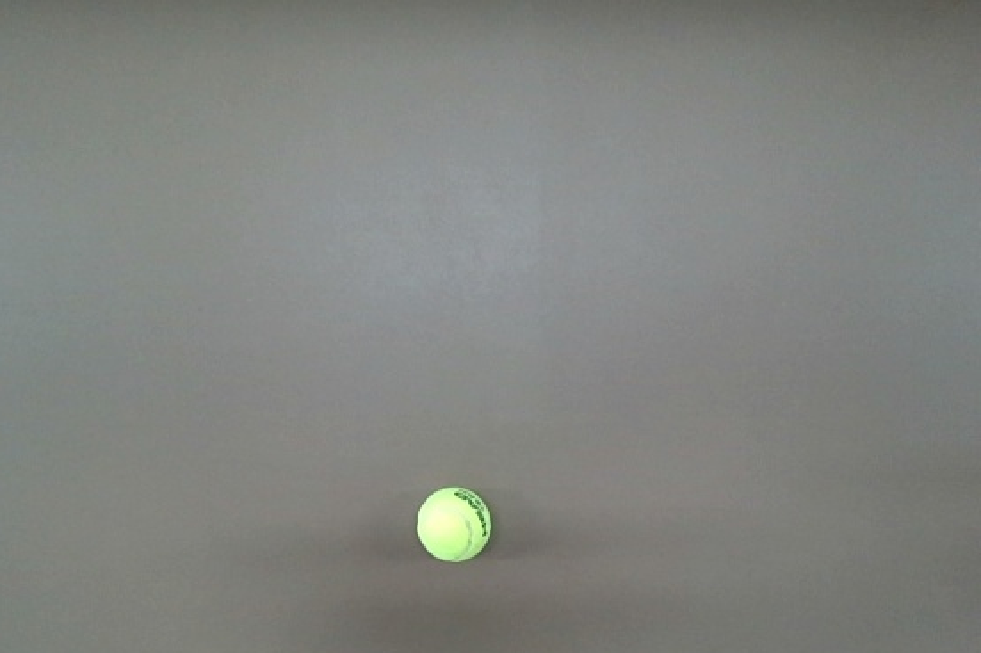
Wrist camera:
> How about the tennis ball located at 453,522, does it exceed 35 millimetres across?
yes
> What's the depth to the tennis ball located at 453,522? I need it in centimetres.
60.1 centimetres
